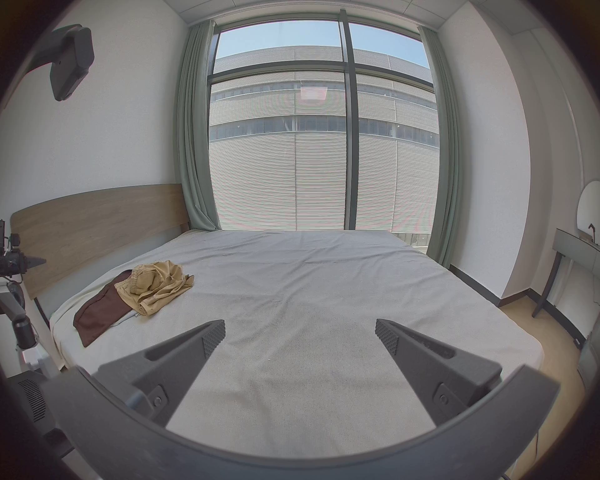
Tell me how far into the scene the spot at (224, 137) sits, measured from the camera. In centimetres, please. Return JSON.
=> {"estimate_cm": 132}
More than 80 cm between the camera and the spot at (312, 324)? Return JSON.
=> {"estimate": false}
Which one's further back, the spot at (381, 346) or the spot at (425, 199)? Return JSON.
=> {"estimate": "spot at (425, 199)"}
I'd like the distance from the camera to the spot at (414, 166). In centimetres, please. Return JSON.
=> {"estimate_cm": 128}
